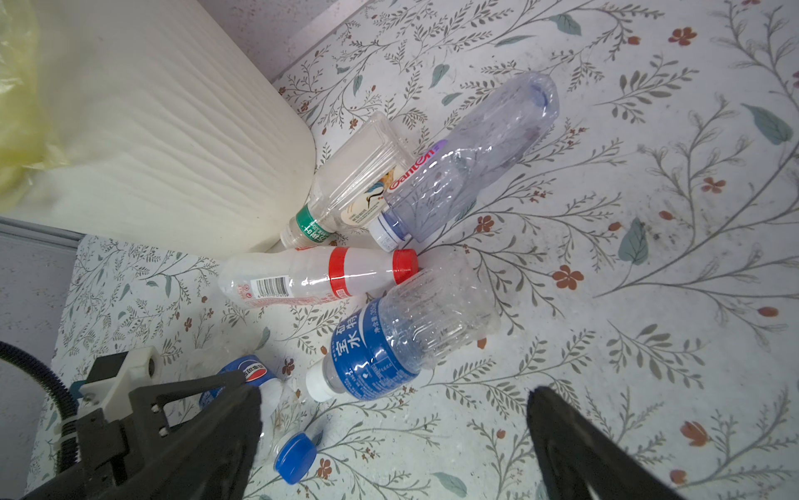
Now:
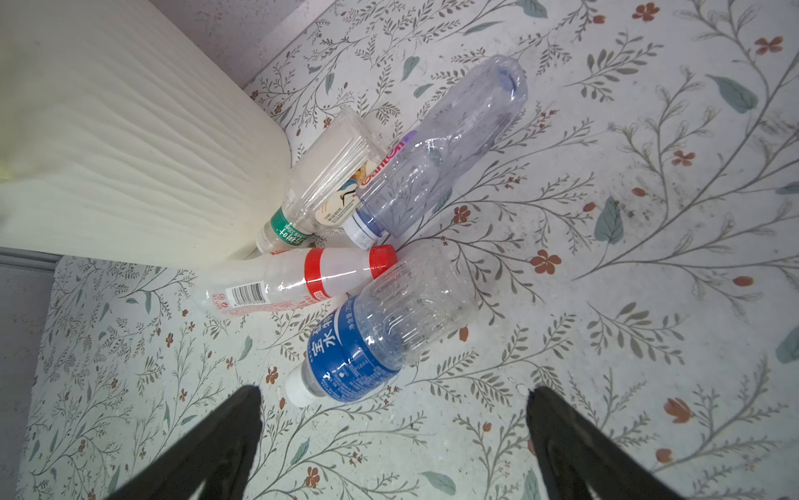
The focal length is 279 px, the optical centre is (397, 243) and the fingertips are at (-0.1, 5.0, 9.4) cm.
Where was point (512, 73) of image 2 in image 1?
[546, 90]
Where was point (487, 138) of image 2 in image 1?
[515, 152]
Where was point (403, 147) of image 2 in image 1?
[433, 155]
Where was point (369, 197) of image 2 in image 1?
[396, 201]
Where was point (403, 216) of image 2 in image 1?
[426, 222]
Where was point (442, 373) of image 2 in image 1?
[459, 378]
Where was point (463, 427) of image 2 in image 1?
[477, 432]
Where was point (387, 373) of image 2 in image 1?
[409, 376]
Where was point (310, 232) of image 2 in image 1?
[333, 230]
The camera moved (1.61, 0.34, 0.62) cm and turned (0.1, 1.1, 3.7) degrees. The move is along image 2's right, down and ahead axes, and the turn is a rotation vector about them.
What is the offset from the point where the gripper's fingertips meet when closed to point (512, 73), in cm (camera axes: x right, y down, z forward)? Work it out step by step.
Same point in image 1: (546, 90)
Lens distortion: small
Corrected for the turn = (546, 90) rotated by (-0.1, -1.1, -3.7) degrees = (529, 83)
Shift in x = 529 - 512 = 17 px
Pixels from centre = 529 - 397 = 132 px
Depth = (focal length × move right - pixels from centre × move ahead) / shift = (279 × 1.61 - 132 × 0.62) / 17 = (449.19 - 81.84) / 17 = 367.35 / 17 = 21.6 cm
Right of the camera ≈ 9.0 cm
Down from the camera ≈ -12.3 cm
From the fingertips = (right, down, depth) - fingertips = (9.0, -12.3, 21.6) - (-0.1, 5.0, 9.4) = (9.1, -17.3, 12.2) cm
Between the fingers? no
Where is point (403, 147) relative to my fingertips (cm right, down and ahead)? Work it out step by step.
Same point in image 1: (433, 155)
Lens distortion: small
Corrected for the turn = (433, 155) rotated by (-0.1, -1.1, -3.7) degrees = (422, 154)
Shift in x = 422 - 403 = 19 px
Pixels from centre = 422 - 397 = 25 px
Depth = (focal length × move right - pixels from centre × move ahead) / shift = (279 × 1.61 - 25 × 0.62) / 19 = (449.19 - 15.5) / 19 = 433.69 / 19 = 22.8 cm
Right of the camera ≈ 0.5 cm
Down from the camera ≈ -7.4 cm
From the fingertips = (right, down, depth) - fingertips = (0.5, -7.4, 22.8) - (-0.1, 5.0, 9.4) = (0.6, -12.4, 13.4) cm
Between the fingers? no
